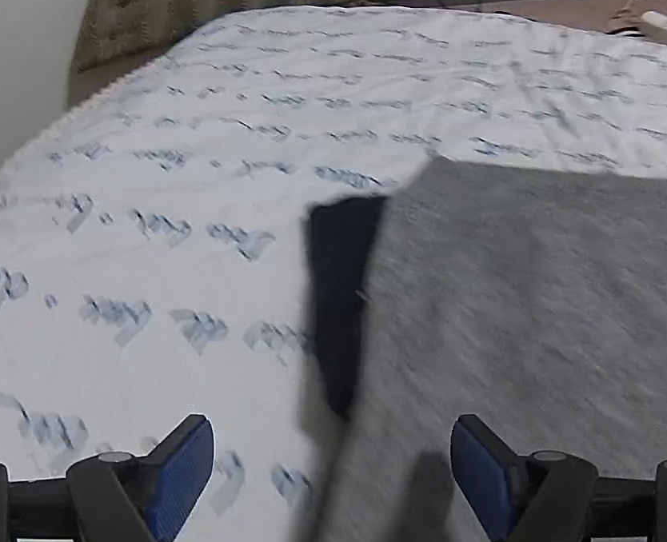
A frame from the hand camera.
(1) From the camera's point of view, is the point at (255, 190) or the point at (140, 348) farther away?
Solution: The point at (255, 190)
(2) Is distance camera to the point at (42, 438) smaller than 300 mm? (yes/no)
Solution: Yes
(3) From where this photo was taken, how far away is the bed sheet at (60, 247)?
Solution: 285 mm
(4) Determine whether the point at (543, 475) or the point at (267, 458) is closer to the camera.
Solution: The point at (543, 475)
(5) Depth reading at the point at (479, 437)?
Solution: 125 mm
